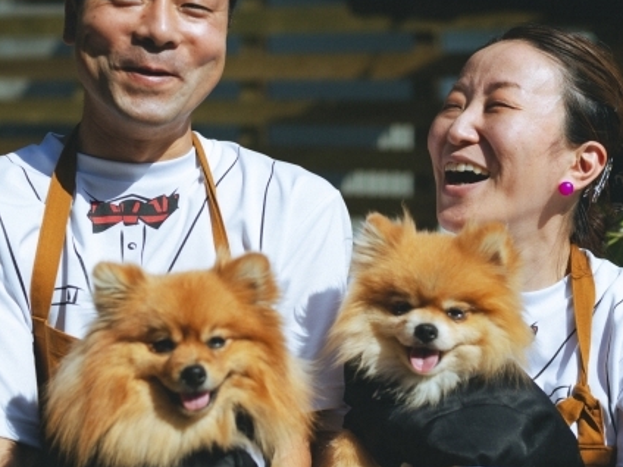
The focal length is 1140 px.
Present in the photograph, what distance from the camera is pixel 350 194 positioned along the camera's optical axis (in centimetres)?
863

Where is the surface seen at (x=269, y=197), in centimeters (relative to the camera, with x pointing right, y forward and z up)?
(-9, 245, 8)

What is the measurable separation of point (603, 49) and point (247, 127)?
580 cm

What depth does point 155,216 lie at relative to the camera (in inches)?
92.7

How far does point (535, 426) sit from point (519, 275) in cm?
34

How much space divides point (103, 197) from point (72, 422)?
0.53 metres

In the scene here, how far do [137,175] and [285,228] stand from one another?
0.33 m

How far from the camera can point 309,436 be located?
2.40m

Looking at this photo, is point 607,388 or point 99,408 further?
point 607,388

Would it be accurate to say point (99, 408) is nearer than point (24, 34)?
Yes

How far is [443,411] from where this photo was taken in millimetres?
2293

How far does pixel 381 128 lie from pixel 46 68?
279 cm

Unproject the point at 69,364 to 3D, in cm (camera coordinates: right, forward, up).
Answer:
(-44, 209, -24)

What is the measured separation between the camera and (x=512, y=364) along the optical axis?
2349 mm

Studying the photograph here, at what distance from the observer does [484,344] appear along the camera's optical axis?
2330 mm

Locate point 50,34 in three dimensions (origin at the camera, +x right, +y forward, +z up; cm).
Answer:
(-211, 918, 161)

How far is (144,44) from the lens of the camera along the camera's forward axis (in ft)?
7.43

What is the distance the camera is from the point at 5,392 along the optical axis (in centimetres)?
219

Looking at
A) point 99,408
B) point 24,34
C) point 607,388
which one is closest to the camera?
point 99,408

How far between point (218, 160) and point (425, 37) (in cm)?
554

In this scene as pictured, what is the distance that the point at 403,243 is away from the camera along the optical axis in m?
2.45

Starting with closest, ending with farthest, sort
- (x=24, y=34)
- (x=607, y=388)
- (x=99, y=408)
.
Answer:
(x=99, y=408)
(x=607, y=388)
(x=24, y=34)

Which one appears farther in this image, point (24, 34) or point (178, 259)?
point (24, 34)
